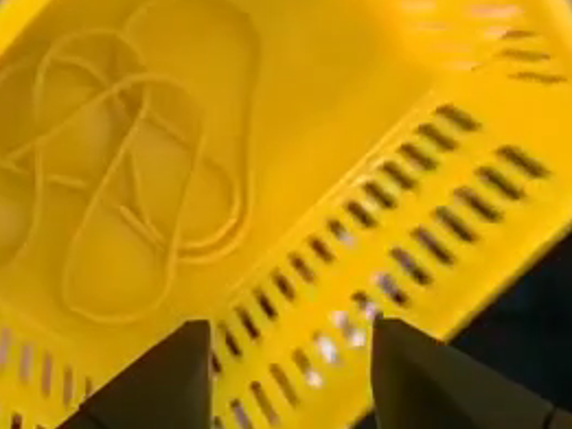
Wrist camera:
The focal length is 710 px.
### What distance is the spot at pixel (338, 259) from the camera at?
Close to 18.6 cm.

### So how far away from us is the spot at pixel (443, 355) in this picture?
Depth: 9.2 cm.

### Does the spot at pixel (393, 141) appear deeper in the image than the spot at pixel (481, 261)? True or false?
true

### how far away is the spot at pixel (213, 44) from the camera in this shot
17.0 cm from the camera.

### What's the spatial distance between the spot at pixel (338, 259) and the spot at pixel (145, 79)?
Approximately 6.7 cm.

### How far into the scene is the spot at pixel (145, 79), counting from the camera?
Estimated at 16.7 cm.

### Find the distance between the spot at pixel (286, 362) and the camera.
Approximately 17.8 cm.

